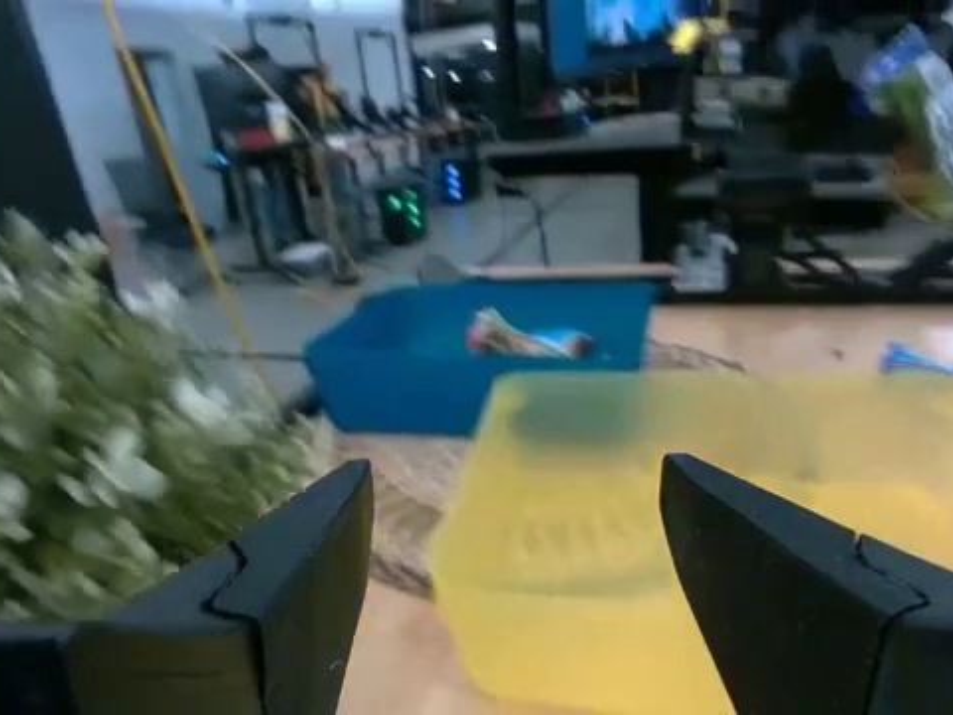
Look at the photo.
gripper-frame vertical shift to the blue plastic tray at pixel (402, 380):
11.8 cm down
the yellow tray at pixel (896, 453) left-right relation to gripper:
right
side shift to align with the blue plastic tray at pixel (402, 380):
5.0 cm to the left
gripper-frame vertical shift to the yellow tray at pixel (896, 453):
12.0 cm down
